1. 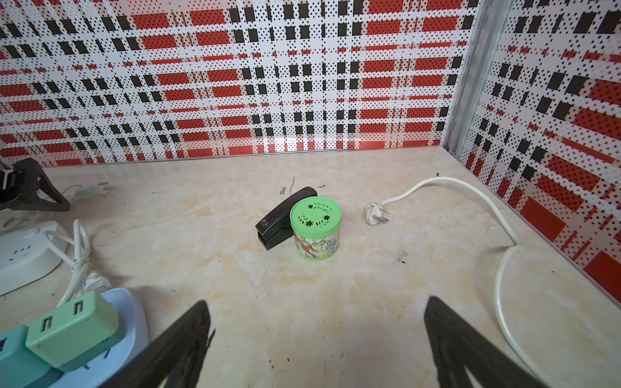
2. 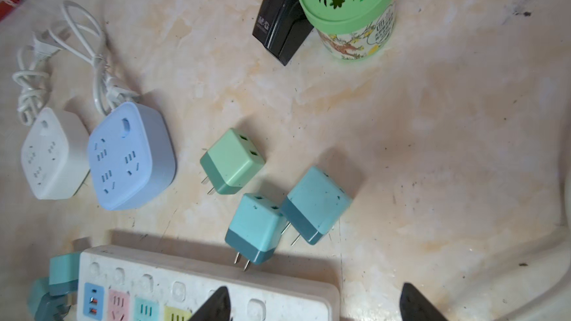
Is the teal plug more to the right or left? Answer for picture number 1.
left

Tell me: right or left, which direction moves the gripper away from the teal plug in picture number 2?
right

